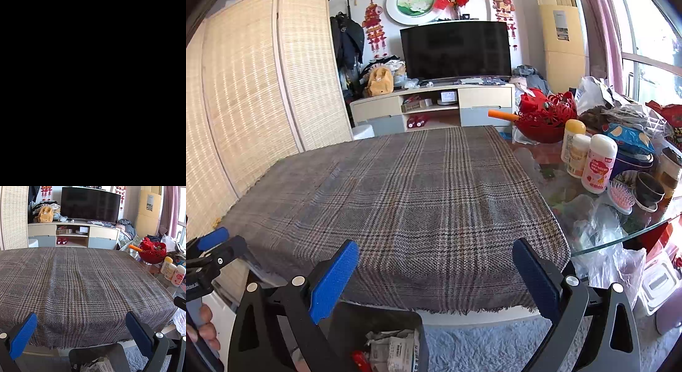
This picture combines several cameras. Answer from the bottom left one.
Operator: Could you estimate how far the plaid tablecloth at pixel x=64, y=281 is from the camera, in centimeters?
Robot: 34.5
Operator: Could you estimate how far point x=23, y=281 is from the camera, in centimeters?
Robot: 31.0
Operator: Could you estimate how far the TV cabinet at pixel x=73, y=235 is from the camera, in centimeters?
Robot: 156.9
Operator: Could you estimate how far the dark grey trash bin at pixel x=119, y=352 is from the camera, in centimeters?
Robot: 31.3
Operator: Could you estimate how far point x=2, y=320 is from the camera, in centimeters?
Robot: 18.4
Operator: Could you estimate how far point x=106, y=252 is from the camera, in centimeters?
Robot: 65.7
